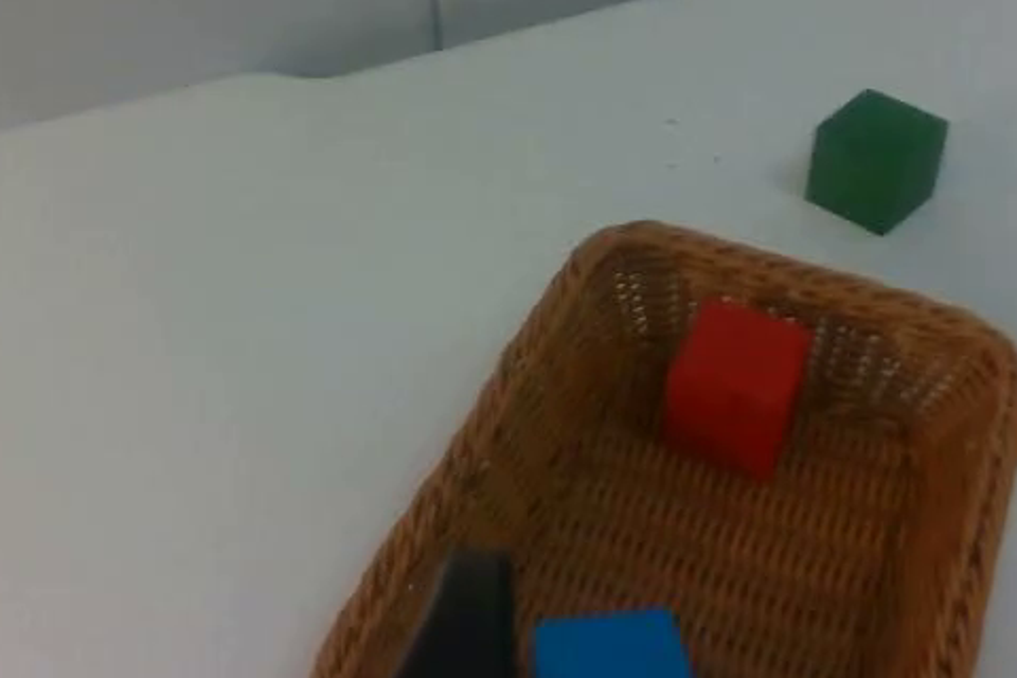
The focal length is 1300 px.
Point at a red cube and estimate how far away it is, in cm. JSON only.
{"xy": [736, 384], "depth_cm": 52.8}
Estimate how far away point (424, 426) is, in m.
0.60
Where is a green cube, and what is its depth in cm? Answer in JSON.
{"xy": [878, 162], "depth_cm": 66.7}
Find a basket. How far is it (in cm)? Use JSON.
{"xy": [486, 424], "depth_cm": 51.7}
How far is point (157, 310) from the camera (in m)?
0.66
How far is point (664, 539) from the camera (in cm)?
53.9
